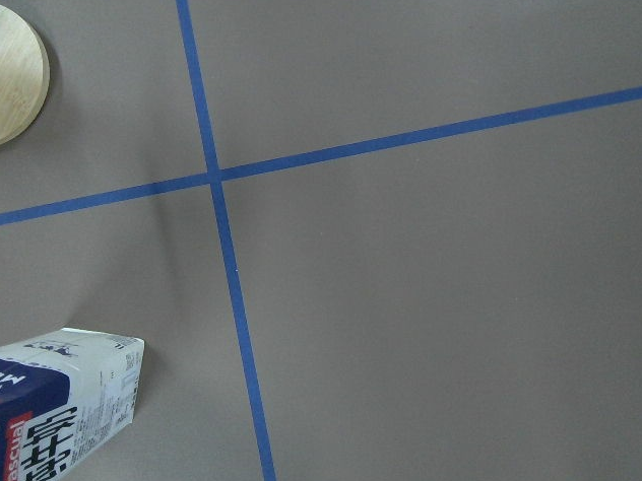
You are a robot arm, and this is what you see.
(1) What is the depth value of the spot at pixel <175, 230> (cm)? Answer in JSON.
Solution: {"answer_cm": 40.3}
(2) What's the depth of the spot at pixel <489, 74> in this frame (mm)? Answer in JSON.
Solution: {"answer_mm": 396}
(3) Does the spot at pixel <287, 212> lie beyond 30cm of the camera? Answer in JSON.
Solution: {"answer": true}
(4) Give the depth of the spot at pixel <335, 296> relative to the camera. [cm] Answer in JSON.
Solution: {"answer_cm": 39.7}
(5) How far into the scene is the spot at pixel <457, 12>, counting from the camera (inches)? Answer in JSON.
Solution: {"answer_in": 15.7}
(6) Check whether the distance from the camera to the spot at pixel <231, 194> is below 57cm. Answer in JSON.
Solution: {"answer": true}
